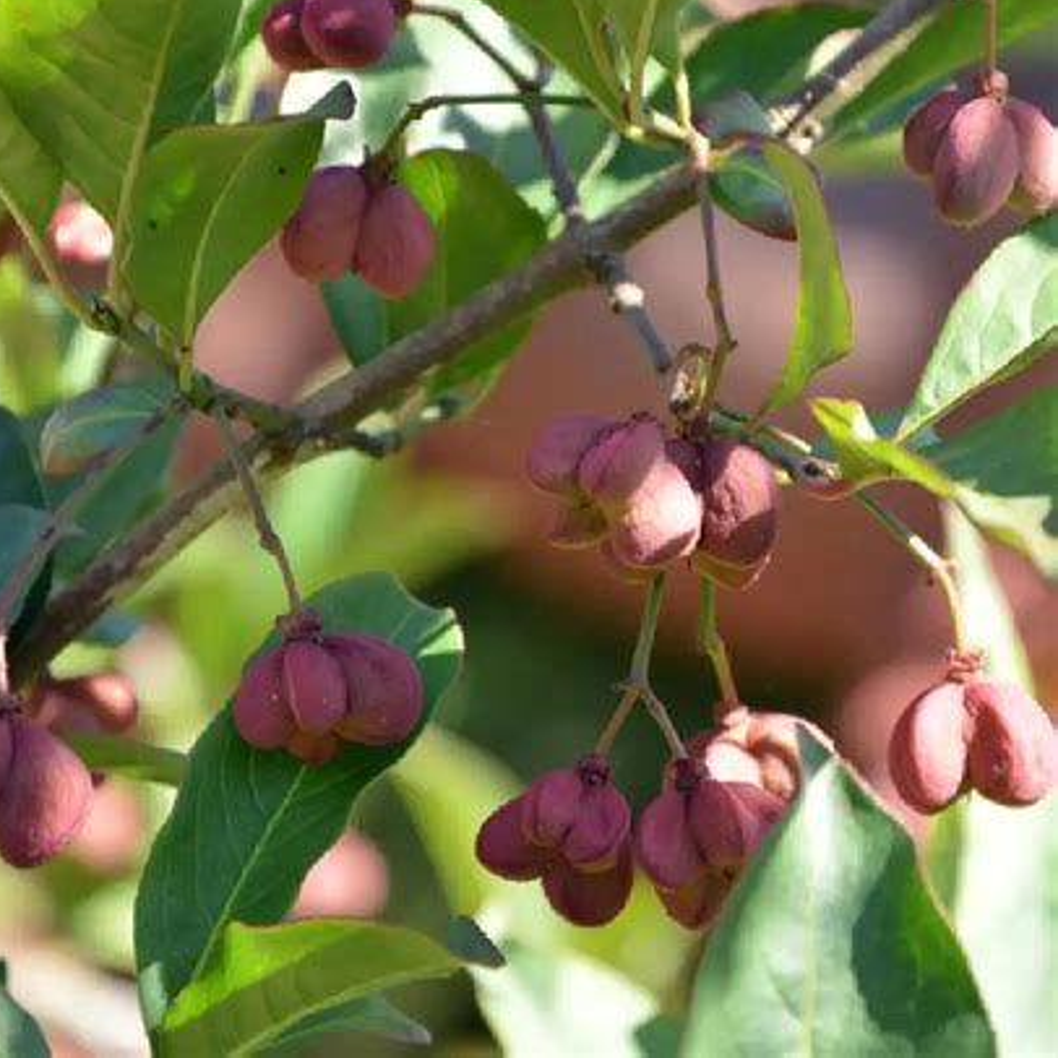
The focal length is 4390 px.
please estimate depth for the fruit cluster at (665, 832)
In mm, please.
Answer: 351 millimeters
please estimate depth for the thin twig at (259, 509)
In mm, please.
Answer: 361 millimeters
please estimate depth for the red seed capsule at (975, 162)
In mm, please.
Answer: 366 millimeters
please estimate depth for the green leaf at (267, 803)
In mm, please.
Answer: 375 millimeters
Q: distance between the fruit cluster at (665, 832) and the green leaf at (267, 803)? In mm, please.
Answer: 40 millimeters
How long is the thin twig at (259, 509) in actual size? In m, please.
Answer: 0.02 meters
